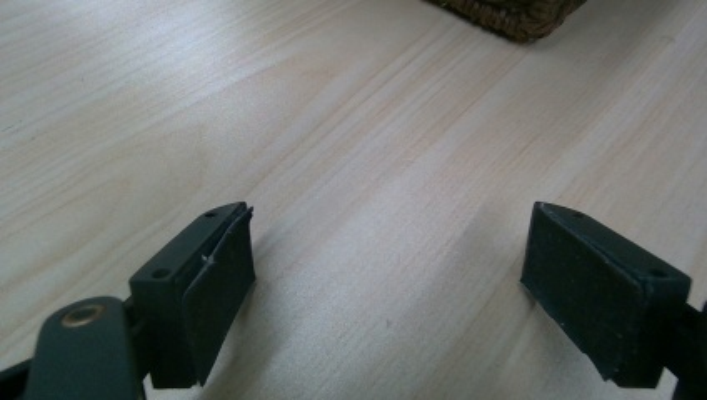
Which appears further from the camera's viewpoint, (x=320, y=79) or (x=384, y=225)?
(x=320, y=79)

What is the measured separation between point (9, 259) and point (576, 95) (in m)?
0.253

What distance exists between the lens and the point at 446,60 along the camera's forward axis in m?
0.188

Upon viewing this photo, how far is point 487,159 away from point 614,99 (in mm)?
78

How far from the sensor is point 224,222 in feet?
0.282

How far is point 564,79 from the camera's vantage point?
182mm

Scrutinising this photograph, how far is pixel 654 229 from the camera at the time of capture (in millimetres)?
142

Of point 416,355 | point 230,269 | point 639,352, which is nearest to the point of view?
point 639,352

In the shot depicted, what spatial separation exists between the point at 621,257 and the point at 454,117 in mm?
111

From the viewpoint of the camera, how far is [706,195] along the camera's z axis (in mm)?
150

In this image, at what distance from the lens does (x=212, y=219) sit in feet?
0.286

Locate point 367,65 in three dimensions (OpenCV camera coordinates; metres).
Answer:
(0.007, -0.069, 0.185)

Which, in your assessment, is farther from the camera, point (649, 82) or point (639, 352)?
point (649, 82)

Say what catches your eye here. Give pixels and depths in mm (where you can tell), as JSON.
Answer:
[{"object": "dark brown wicker basket", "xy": [512, 14]}, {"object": "desk", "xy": [317, 125], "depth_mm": 166}, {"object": "brass-coloured rivet", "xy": [80, 315], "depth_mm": 60}]

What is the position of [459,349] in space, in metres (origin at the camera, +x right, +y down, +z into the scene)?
(0.035, 0.050, 0.120)

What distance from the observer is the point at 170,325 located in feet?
0.213

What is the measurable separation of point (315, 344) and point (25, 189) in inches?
5.40

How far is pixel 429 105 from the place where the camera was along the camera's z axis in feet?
0.566
